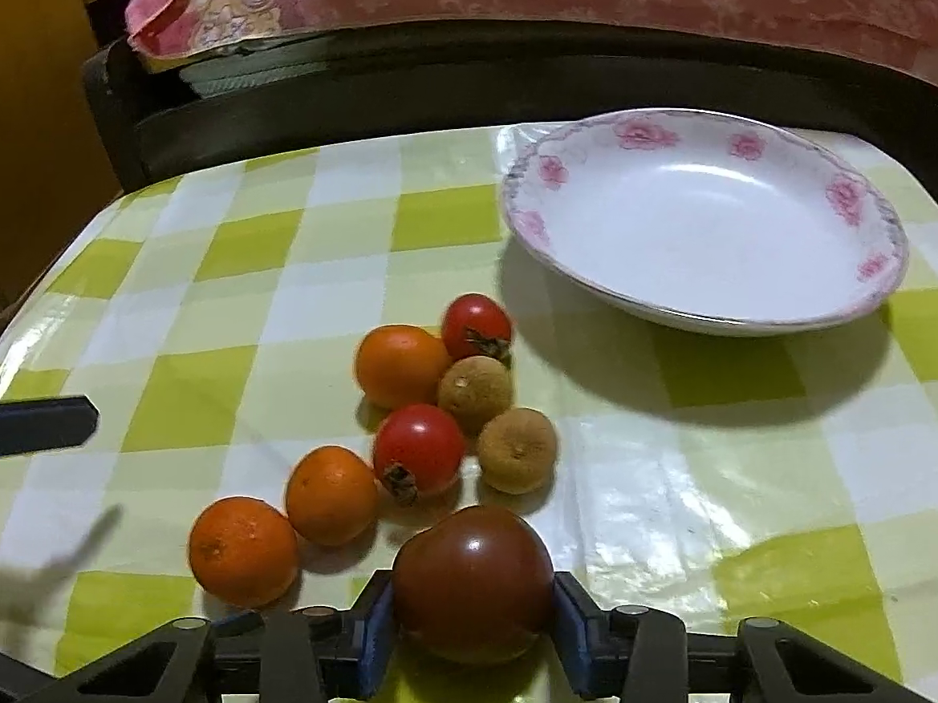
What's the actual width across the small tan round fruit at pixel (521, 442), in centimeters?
2.5 cm

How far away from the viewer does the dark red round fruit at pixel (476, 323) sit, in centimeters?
21.0 cm

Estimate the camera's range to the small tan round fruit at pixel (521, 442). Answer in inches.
7.1 in

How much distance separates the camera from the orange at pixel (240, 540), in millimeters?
159 mm

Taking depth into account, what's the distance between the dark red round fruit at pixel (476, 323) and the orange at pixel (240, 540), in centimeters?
11.0 cm

